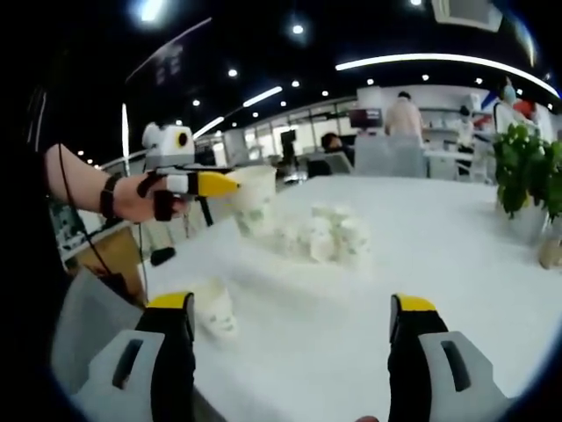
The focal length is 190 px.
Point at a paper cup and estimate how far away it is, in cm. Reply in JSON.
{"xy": [252, 200], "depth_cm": 21.7}
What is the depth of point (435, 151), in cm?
205.4
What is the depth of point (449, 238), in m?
0.330
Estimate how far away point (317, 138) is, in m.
5.458
